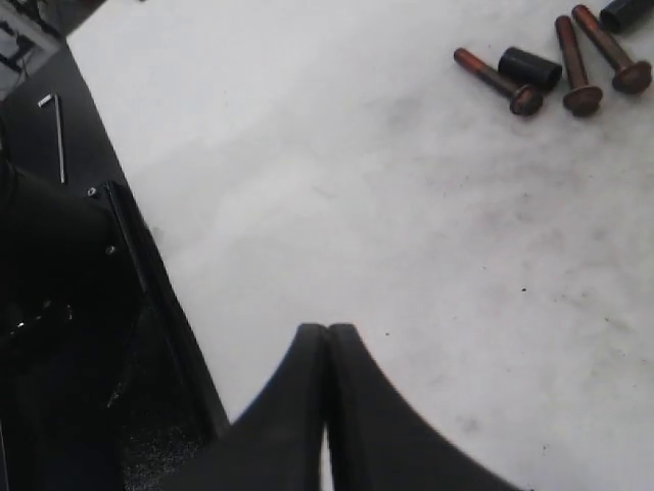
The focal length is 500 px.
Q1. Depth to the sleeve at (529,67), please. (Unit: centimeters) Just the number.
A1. 30.4

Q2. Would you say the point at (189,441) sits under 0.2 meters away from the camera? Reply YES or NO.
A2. NO.

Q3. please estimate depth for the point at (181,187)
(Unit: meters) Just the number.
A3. 0.416

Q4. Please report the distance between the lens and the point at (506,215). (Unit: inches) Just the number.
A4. 11.4

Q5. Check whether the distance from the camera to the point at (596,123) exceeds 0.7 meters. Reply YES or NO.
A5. NO.

